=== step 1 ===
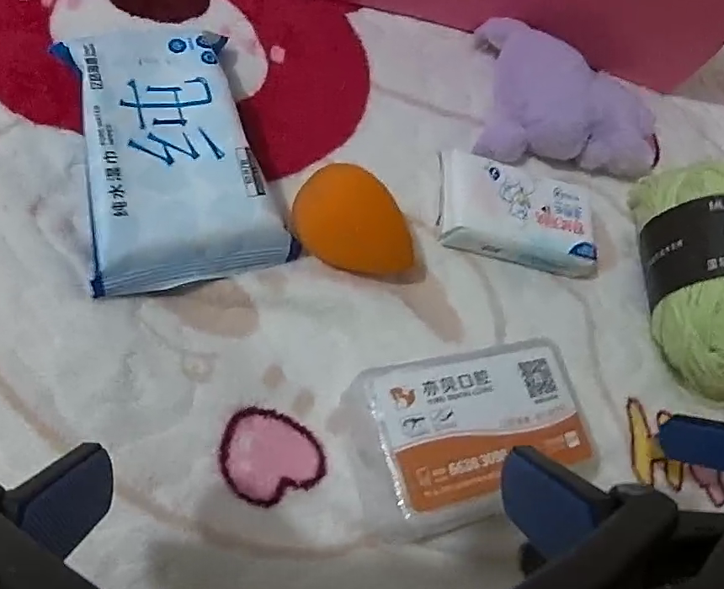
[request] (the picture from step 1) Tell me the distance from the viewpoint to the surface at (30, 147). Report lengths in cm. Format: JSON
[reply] {"result_cm": 23.4}
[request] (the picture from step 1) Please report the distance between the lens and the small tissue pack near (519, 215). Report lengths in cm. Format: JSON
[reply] {"result_cm": 28.0}
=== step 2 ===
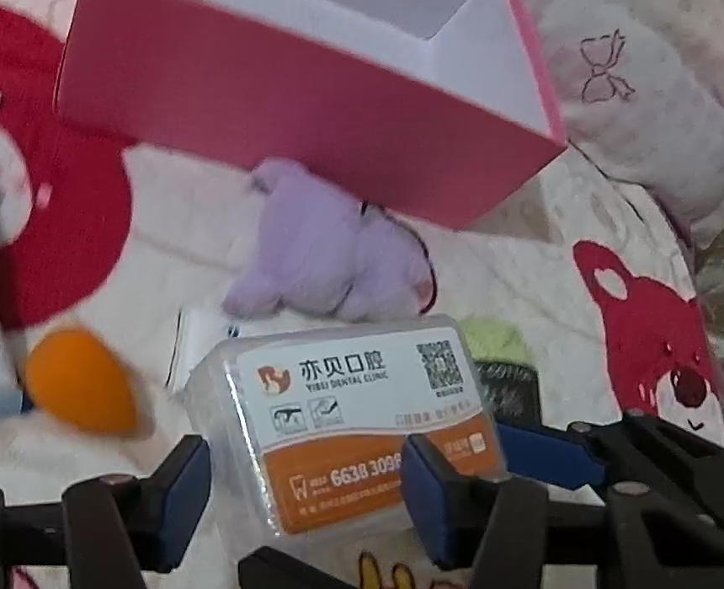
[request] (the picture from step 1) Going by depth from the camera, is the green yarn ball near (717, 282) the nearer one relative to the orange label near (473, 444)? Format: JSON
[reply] {"result": false}
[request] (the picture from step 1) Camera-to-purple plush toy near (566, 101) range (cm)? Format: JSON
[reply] {"result_cm": 30.5}
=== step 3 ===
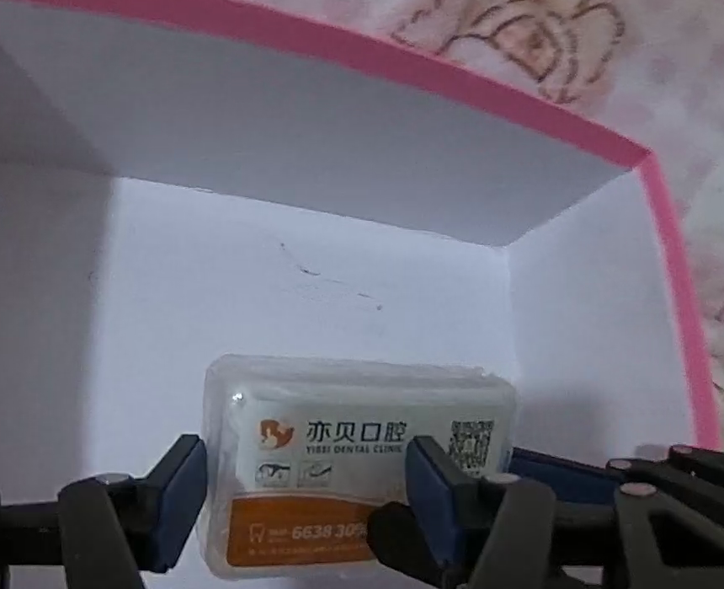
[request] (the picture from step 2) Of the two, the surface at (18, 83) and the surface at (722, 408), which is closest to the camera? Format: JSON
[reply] {"result": "surface at (18, 83)"}
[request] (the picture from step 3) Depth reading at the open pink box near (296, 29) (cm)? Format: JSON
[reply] {"result_cm": 17.7}
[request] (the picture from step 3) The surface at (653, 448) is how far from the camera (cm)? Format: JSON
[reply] {"result_cm": 22.9}
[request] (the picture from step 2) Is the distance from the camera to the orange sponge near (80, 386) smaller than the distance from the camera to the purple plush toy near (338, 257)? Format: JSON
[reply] {"result": true}
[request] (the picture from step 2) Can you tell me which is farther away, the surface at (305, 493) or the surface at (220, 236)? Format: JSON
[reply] {"result": "surface at (220, 236)"}
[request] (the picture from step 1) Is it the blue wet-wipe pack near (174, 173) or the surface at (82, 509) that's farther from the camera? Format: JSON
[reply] {"result": "blue wet-wipe pack near (174, 173)"}
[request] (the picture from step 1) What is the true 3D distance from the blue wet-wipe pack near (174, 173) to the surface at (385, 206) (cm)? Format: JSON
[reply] {"result_cm": 8.4}
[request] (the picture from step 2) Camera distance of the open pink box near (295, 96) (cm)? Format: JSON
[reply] {"result_cm": 31.2}
